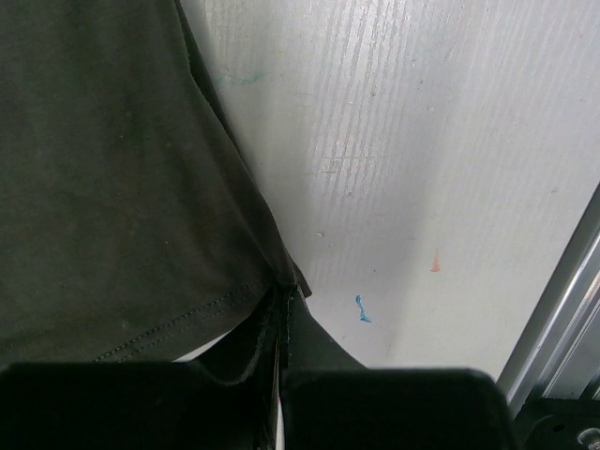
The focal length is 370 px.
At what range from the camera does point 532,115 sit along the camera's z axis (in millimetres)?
126

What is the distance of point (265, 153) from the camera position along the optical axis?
0.124m

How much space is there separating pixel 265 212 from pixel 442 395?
4.07 inches

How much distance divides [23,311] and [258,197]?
0.095 metres

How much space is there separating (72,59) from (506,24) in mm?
129

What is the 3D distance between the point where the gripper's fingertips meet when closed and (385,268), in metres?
0.042

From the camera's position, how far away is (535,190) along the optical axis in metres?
0.139

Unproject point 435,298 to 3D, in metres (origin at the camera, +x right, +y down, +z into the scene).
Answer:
(0.057, 0.031, 0.159)

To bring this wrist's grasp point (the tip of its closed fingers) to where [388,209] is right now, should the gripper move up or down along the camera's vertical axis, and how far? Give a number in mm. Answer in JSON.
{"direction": "up", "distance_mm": 31}

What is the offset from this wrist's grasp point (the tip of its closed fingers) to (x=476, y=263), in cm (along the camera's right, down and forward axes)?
(8.0, -0.9, 0.4)

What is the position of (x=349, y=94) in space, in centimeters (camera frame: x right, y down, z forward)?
(1.4, -4.3, 11.7)

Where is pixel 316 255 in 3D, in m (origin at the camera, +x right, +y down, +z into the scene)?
(0.004, 0.011, 0.144)

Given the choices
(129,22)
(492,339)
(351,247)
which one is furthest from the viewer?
(492,339)

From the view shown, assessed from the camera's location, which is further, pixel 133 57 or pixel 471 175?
pixel 471 175

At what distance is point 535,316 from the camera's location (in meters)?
0.169

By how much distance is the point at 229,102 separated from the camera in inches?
4.55

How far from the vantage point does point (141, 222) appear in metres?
0.124

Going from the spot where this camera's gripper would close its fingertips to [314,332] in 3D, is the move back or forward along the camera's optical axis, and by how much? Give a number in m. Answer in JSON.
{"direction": "back", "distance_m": 0.055}

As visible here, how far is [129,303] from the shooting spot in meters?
0.136

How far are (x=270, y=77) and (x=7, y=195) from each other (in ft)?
0.300

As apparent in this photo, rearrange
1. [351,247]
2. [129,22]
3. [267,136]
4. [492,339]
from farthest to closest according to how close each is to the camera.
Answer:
1. [492,339]
2. [351,247]
3. [267,136]
4. [129,22]

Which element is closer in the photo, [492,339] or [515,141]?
[515,141]

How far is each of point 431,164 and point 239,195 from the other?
0.069 meters

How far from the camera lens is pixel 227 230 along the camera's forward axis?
128mm

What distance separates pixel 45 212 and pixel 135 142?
3.9 cm

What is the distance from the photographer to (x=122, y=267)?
0.130 meters

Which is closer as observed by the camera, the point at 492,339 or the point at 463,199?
the point at 463,199
